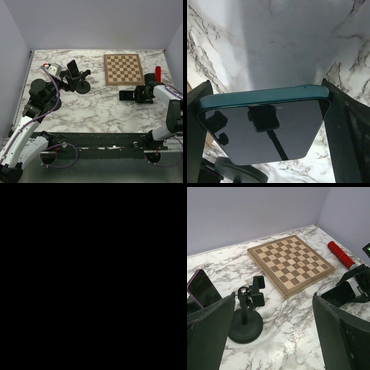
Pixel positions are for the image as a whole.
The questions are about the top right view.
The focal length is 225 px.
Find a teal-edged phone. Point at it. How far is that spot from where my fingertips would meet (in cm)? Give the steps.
Where the fingertips would meet: pixel (267, 87), depth ≈ 14.9 cm
Teal-edged phone: pixel (264, 128), depth ≈ 13.3 cm
Ahead = object depth − fingertip depth = 13.3 − 14.9 = -1.6 cm
Right of the fingertips ≈ -0.1 cm
Down from the fingertips ≈ 2.2 cm
Total distance = √(ahead² + right² + down²) = √((-1.6)² + (-0.1)² + 2.2²) = 2.7 cm
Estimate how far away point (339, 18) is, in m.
0.121
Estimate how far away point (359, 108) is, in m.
0.096
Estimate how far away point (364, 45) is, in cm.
12.9
